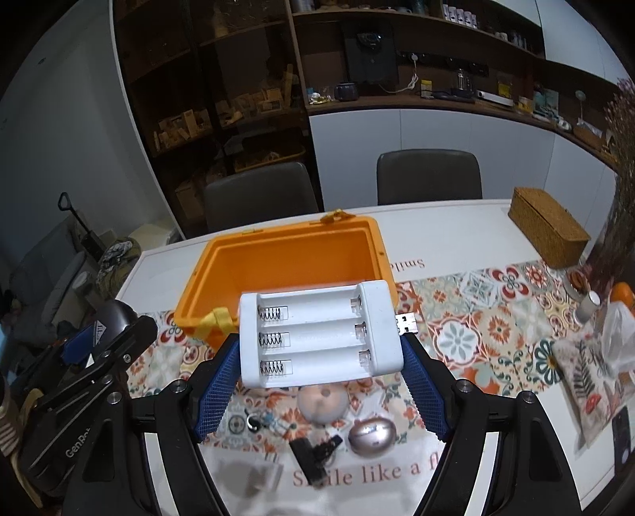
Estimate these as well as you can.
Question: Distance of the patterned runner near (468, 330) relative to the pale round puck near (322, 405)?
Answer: 28.0 cm

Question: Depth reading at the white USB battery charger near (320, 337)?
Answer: About 11.4 cm from the camera.

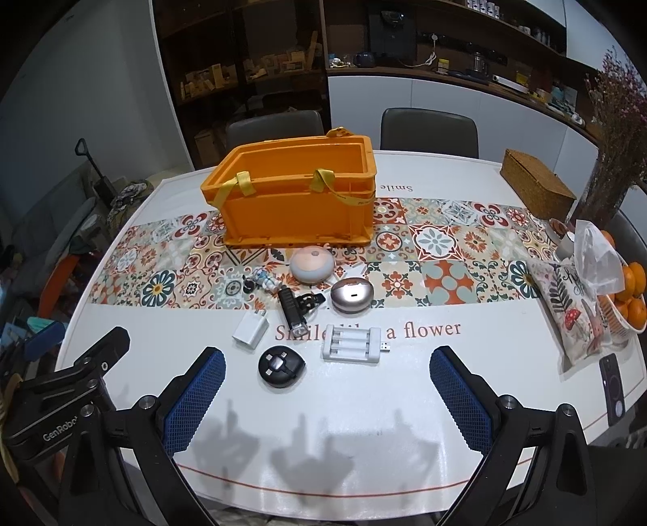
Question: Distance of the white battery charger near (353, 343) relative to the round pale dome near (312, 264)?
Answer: 13.9 cm

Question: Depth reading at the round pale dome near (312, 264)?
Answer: About 39.3 cm from the camera.

